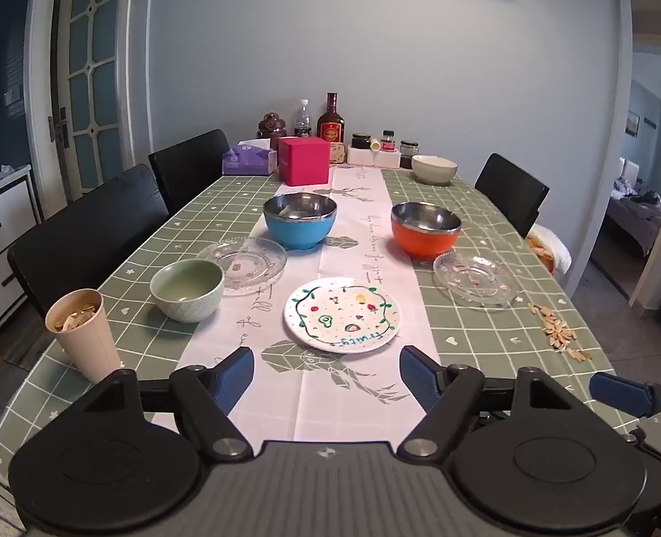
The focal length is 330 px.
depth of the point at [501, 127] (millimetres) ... 1063
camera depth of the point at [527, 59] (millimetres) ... 899
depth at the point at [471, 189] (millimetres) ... 965
